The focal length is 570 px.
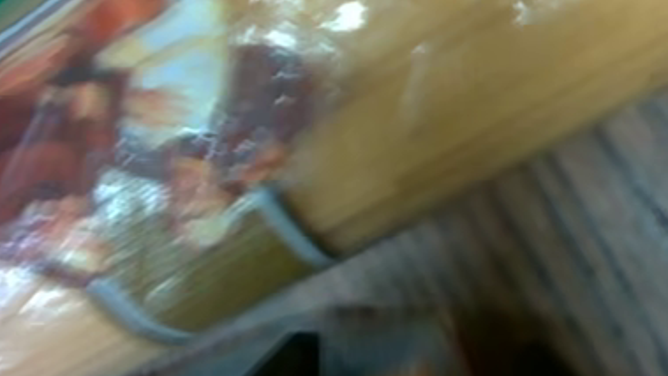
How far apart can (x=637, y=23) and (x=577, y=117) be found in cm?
1.7

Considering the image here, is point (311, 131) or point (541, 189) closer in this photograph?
point (311, 131)

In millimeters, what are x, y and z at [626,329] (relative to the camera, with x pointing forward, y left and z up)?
(97, -52, -25)

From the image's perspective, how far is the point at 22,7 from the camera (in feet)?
0.296

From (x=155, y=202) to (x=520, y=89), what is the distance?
54 mm

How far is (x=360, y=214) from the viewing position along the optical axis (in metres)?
0.089

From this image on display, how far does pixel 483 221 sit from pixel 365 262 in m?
0.024

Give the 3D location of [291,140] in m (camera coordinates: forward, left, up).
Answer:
(0.081, 0.006, 0.007)

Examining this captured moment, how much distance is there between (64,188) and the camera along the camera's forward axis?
87mm

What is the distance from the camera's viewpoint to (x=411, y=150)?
0.083 m

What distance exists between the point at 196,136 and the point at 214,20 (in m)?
0.016

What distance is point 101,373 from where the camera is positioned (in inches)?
4.08

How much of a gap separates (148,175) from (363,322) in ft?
0.154

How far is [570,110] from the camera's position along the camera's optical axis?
0.083 metres

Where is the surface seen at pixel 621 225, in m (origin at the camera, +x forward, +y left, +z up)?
(0.097, -0.052, -0.007)

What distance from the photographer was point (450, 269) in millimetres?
105

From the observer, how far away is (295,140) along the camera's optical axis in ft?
0.266

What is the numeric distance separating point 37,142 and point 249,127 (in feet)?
0.102

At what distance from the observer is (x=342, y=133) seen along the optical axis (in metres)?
0.081
